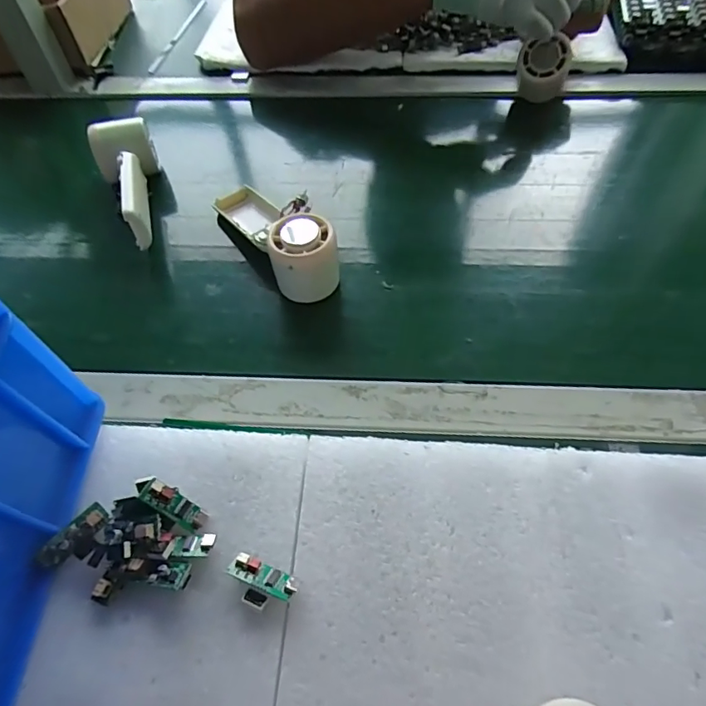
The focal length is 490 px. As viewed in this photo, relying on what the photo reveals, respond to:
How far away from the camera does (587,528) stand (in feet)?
0.920

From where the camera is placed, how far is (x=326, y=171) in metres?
1.024

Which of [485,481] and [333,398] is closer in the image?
[485,481]

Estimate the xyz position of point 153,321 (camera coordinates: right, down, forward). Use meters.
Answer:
(-0.174, -0.028, 0.428)

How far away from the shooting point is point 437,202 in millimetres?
1084

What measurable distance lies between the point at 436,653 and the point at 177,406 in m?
0.238

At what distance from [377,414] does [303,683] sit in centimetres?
17.1

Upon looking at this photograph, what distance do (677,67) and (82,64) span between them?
0.757 metres

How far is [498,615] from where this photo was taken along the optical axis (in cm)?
25.6

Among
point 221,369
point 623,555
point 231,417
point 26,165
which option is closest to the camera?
point 623,555

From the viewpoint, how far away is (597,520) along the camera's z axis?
28.3 centimetres

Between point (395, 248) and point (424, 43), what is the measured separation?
22.41 inches

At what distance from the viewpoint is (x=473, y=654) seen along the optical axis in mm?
248

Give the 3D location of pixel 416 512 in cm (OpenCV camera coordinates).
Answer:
(3.7, 9.3, 28.6)

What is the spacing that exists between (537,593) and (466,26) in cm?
64.6

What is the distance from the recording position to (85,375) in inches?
14.69

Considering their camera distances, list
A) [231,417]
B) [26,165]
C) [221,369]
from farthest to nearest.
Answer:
[26,165], [221,369], [231,417]

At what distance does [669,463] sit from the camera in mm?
299

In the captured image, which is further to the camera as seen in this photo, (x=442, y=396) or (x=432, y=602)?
(x=442, y=396)

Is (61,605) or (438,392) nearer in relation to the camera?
(61,605)

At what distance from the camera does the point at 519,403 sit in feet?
1.174

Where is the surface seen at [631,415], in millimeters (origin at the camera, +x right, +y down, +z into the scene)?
(199, 45, 351)

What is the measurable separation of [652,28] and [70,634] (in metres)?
0.820
